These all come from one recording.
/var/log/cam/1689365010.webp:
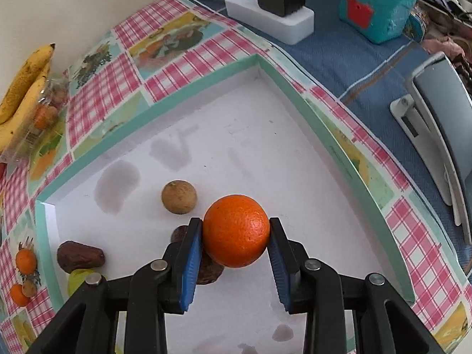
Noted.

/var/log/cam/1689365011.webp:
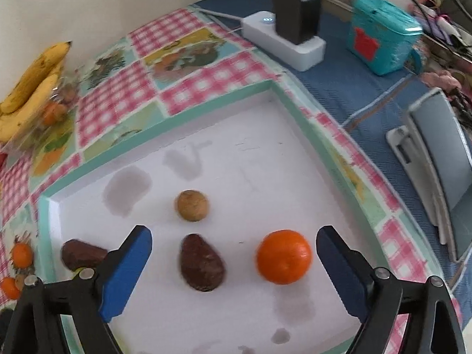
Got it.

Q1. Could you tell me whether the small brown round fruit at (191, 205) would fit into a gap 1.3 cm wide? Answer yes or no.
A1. No

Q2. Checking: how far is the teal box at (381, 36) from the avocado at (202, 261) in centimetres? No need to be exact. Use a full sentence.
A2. The actual distance between the teal box at (381, 36) and the avocado at (202, 261) is close to 29 cm.

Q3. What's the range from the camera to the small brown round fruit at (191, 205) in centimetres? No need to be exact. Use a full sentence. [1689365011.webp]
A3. The small brown round fruit at (191, 205) lies at roughly 16 cm from the camera.

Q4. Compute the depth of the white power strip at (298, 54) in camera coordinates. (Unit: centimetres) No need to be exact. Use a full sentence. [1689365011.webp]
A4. Seen from the camera, the white power strip at (298, 54) lies at a depth of 22 cm.

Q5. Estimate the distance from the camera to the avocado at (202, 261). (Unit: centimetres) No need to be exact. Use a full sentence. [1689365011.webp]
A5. The depth of the avocado at (202, 261) is 13 cm.

